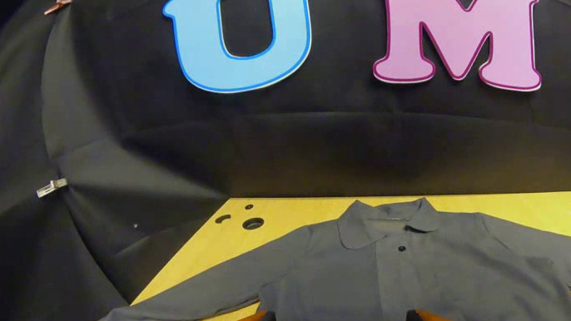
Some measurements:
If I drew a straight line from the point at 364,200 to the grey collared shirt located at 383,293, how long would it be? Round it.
33 centimeters
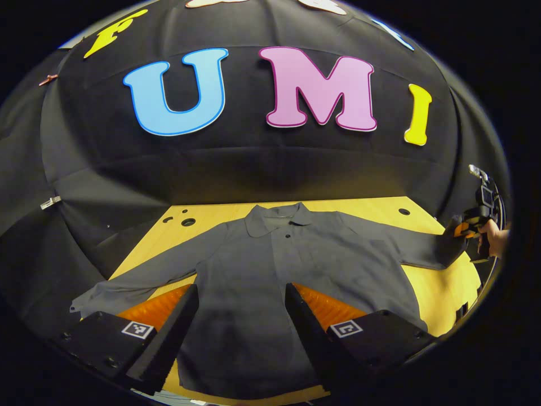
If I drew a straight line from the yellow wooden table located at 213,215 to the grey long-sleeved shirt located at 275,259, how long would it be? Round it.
33 centimeters
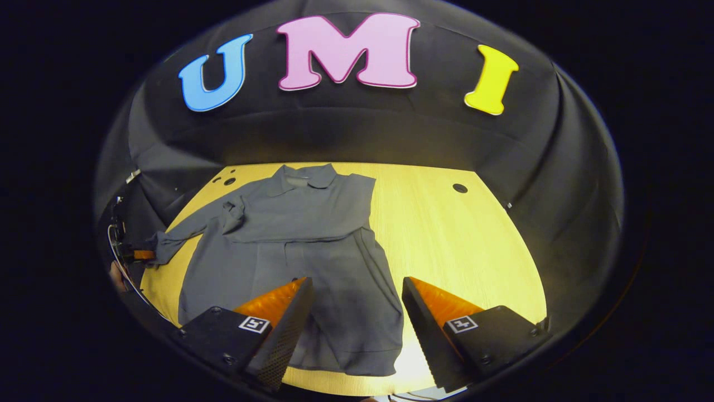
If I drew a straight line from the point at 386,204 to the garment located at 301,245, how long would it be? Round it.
25 centimeters
